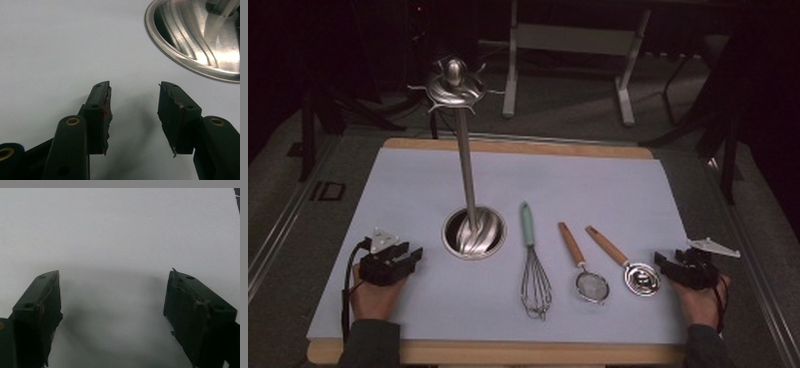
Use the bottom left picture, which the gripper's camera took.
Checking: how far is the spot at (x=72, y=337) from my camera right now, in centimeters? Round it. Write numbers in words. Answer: eleven centimetres
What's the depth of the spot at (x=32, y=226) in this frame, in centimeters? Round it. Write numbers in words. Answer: fourteen centimetres
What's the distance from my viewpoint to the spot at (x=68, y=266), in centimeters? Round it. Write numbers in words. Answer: thirteen centimetres
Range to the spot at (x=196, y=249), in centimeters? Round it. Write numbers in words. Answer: thirteen centimetres
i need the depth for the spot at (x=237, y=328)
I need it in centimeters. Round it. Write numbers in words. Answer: seven centimetres
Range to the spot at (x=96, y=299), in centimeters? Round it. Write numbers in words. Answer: twelve centimetres
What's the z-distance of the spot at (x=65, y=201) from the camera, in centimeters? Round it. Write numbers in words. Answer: fifteen centimetres
